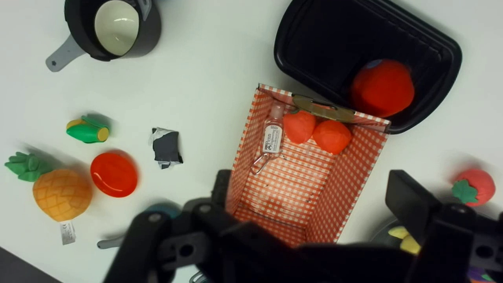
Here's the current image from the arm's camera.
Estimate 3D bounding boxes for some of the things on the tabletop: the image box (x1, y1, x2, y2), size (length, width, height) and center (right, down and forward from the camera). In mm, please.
- toy pineapple: [5, 152, 92, 222]; [169, 69, 82]; [-376, 69, 548] mm
- red oval object: [90, 153, 138, 198]; [91, 82, 17]; [-264, 63, 561] mm

